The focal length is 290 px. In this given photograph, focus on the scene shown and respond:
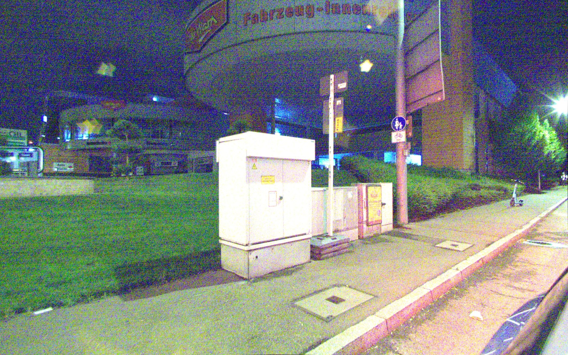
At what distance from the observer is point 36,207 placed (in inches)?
211

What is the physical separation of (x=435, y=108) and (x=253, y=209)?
86.1 ft

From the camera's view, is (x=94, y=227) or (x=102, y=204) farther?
(x=102, y=204)

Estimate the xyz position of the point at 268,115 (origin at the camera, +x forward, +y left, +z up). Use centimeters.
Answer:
(4836, 199, 926)

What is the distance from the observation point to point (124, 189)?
338 inches

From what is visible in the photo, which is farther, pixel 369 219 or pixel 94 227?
pixel 369 219

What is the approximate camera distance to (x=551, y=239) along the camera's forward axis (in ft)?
22.6

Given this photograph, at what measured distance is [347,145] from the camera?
49.0 m

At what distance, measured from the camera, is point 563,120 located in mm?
54452

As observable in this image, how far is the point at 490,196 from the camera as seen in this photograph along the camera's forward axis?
55.8 ft

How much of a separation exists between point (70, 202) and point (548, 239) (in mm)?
10659

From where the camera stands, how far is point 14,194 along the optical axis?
20.2ft

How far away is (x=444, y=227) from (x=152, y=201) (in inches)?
297

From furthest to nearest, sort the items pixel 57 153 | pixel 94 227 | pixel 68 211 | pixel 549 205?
pixel 57 153
pixel 549 205
pixel 68 211
pixel 94 227

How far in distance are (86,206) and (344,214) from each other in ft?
16.9

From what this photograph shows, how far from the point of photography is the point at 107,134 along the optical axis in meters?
12.0

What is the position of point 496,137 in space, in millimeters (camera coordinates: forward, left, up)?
(36529, -26885, 4433)

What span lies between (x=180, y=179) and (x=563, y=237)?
470 inches

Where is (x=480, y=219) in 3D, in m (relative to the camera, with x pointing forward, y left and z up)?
(9.07, -6.18, -1.36)

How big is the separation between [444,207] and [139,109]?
47948 millimetres

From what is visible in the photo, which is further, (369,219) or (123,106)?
(123,106)

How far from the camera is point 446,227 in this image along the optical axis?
7.76 meters

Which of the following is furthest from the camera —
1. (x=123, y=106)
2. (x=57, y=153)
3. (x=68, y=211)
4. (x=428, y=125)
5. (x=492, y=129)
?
(x=57, y=153)
